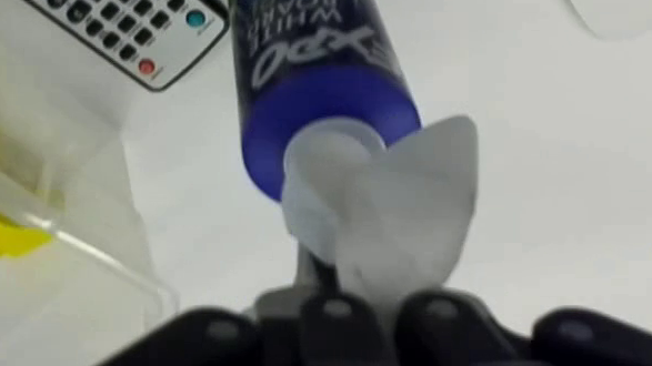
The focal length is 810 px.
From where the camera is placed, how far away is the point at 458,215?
161 millimetres

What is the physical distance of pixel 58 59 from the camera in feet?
1.142

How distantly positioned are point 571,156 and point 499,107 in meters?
0.052

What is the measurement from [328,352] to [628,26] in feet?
1.005

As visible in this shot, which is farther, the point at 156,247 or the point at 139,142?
the point at 156,247

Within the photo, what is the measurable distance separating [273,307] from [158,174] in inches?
10.26

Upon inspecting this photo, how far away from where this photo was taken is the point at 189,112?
37.6 centimetres

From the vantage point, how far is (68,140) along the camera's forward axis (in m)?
0.368

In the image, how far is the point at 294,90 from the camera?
0.215m

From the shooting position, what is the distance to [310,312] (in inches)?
5.06

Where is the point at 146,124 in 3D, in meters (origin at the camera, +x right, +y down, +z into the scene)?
(-0.085, -0.028, 0.377)

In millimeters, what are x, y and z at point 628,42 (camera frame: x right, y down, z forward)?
(130, -62, 386)

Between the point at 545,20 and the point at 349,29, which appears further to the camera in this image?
the point at 545,20

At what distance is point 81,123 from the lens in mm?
366

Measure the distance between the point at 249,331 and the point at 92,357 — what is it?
0.383 metres

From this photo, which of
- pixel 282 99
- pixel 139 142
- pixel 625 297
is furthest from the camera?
pixel 625 297

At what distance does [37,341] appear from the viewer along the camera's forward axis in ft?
1.506

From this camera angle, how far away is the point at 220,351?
114 mm

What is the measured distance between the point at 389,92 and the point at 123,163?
0.636 feet

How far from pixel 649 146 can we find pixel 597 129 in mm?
31

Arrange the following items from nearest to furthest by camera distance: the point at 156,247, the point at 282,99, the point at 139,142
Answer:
1. the point at 282,99
2. the point at 139,142
3. the point at 156,247

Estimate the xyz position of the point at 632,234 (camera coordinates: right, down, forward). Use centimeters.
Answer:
(16.0, 2.8, 46.8)
